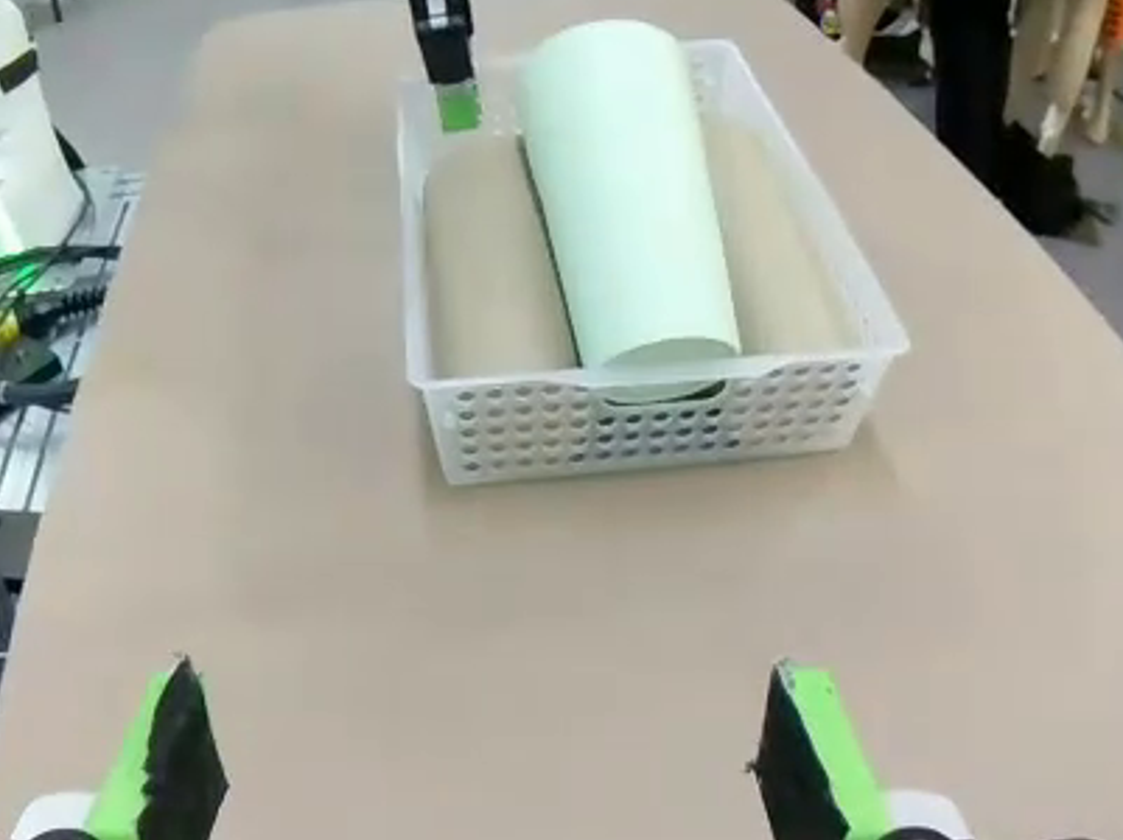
the mint cup aperture needed - 3.0 inches.
the basket z-depth - 16.9 inches.
the basket at pixel column 653, row 424 to the mint cup at pixel column 628, row 191 straight line - 3.9 inches.
